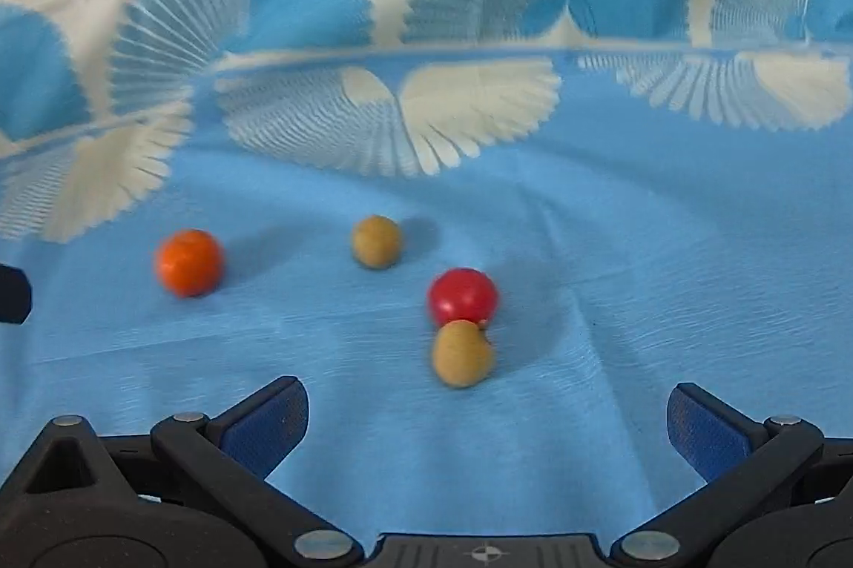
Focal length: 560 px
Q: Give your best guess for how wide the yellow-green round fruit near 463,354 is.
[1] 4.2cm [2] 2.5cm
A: 2
